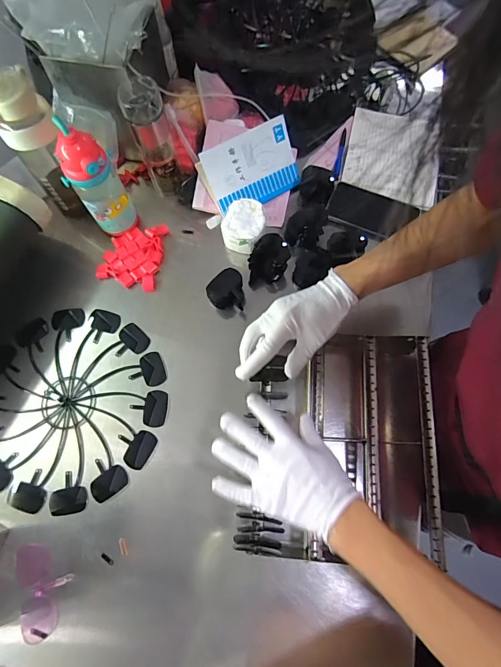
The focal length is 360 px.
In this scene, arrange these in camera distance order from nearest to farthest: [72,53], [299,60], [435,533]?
[435,533] < [72,53] < [299,60]

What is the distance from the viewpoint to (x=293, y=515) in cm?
41.0

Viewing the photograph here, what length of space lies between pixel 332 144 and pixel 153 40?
0.389 metres

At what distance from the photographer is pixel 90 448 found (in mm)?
562

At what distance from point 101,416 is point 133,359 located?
0.351 ft

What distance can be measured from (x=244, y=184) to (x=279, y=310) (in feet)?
1.065

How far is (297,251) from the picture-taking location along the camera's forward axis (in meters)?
0.658

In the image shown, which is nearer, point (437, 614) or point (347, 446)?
point (437, 614)

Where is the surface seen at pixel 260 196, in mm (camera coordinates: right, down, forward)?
(17, -262, 682)

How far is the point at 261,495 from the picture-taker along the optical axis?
41.9cm

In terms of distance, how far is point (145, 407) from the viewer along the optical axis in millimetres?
578

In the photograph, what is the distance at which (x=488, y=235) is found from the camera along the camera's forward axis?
446 mm

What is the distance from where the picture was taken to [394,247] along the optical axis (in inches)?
17.85

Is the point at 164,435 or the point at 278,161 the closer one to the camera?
the point at 164,435

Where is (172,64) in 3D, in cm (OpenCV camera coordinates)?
(-15.5, -53.1, 69.5)

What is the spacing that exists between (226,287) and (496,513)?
515mm

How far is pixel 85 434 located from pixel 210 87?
0.669 metres

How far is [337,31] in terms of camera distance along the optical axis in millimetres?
763

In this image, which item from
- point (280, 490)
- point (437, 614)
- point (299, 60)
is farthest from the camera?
point (299, 60)

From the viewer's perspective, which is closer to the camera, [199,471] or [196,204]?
[199,471]

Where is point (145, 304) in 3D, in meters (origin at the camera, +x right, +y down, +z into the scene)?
(-0.191, -0.052, 0.638)

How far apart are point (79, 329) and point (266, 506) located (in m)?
0.438

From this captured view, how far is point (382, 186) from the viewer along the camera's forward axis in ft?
2.233
